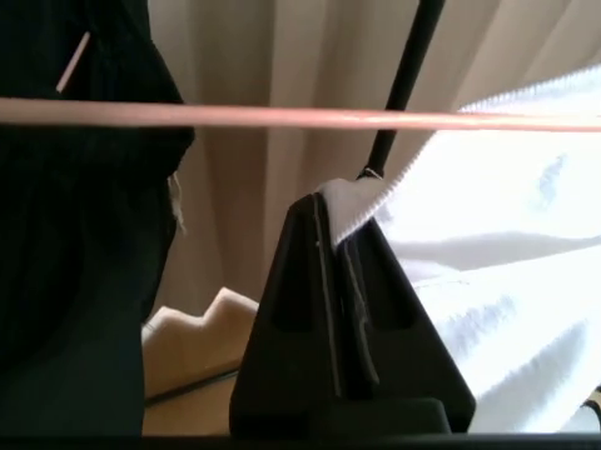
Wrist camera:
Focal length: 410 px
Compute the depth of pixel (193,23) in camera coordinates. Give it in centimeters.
About 57.4 cm.
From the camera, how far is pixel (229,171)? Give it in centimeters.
About 80.9 cm.
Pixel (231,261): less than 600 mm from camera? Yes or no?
No.
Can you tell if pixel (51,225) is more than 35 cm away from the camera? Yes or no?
No.
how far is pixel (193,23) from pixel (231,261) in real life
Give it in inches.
About 24.1 in.
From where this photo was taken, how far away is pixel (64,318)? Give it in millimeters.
About 229 mm.
